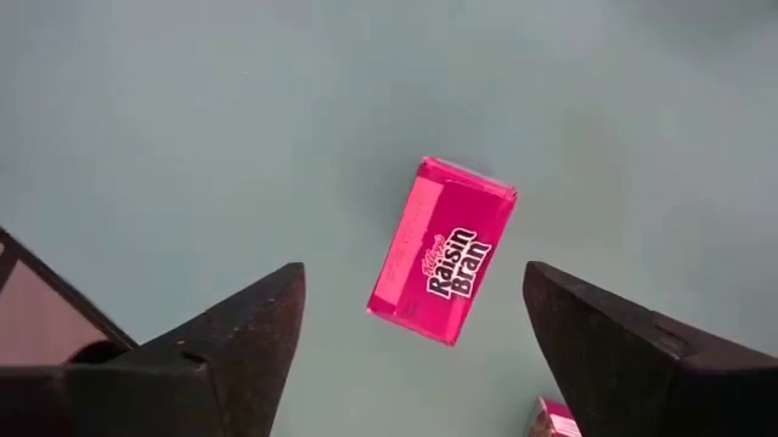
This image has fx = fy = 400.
Measured side to side, is the pink cereal box @ (460, 204) larger than 2 inches? Answer yes or no.
Answer:
no
From end to end, how long is the pink cereal box @ (460, 204) (inches)? Roughly is fine. Write numbers in words.
Answer:
three inches
distance camera the pink cereal box @ (460, 204)
I need it in inches. Roughly is fine. Write numbers in words.
Answer:
six inches
